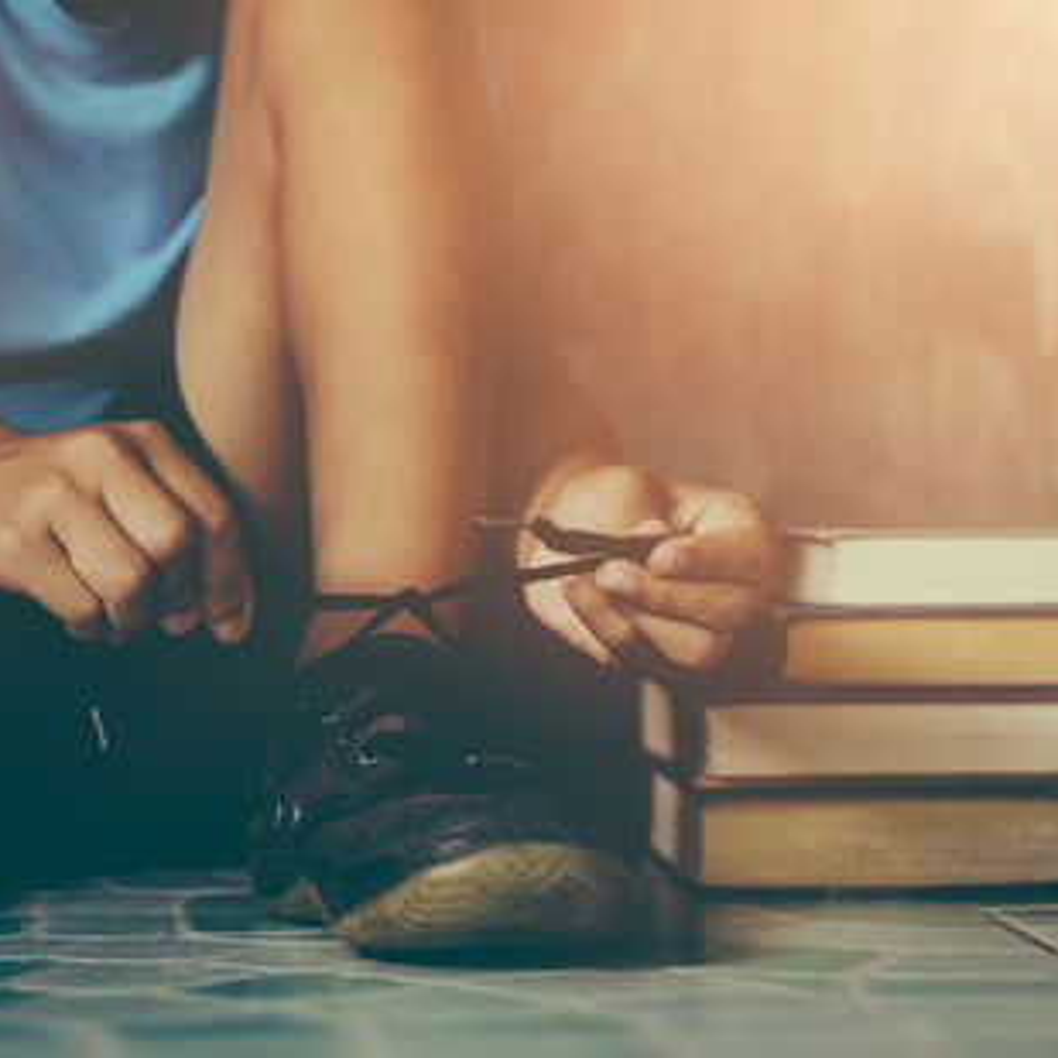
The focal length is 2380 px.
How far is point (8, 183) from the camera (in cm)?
114.6
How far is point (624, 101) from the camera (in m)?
1.256
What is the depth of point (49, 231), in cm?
115.3
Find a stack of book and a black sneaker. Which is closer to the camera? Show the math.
Stack of book: pixel (963, 720), depth ≈ 98.3 cm
Black sneaker: pixel (419, 820), depth ≈ 85.4 cm
Compare the depths: 85.4 < 98.3
Closer to the camera: black sneaker
